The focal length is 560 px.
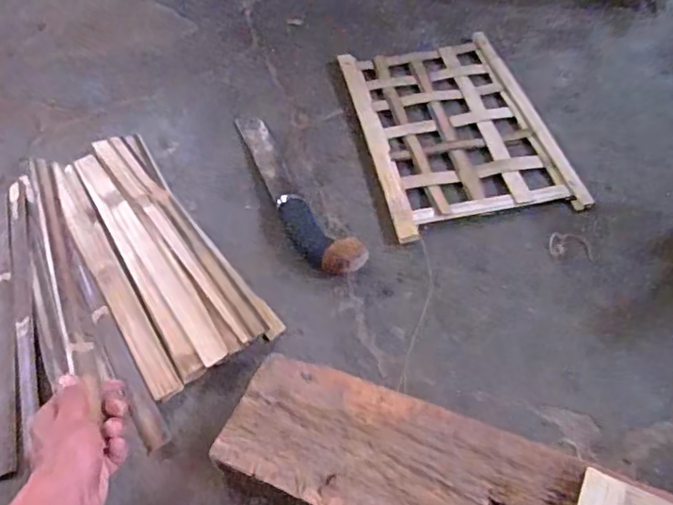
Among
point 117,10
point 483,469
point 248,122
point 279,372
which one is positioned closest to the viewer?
point 483,469

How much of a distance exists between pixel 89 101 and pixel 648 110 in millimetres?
825

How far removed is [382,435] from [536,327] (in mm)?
206

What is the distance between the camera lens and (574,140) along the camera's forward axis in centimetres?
72.5

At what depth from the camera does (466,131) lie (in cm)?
74.8

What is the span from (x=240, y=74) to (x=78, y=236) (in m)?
0.37

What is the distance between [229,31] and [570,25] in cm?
56.9

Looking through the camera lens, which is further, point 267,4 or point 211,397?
point 267,4

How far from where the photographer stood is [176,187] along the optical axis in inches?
29.08

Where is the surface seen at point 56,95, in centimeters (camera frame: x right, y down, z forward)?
(-43.9, -24.6, 90.6)

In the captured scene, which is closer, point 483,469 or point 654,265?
point 483,469

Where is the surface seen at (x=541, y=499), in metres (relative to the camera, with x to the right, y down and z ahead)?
(0.154, 0.185, 0.416)

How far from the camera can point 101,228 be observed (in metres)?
0.69

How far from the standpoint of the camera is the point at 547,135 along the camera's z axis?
71.9 centimetres

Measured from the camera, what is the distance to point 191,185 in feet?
2.44

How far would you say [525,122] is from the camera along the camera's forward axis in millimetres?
739

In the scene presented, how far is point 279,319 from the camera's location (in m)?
0.59

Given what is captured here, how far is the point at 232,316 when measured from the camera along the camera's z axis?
585 mm

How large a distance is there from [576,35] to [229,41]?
0.57 metres

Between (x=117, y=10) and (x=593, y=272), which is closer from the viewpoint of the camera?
(x=593, y=272)

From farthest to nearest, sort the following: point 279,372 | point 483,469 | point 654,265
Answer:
point 654,265 > point 279,372 > point 483,469

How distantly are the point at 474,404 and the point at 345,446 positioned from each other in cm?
13.6

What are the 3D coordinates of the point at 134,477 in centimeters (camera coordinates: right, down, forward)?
(-17.7, 19.7, 50.3)
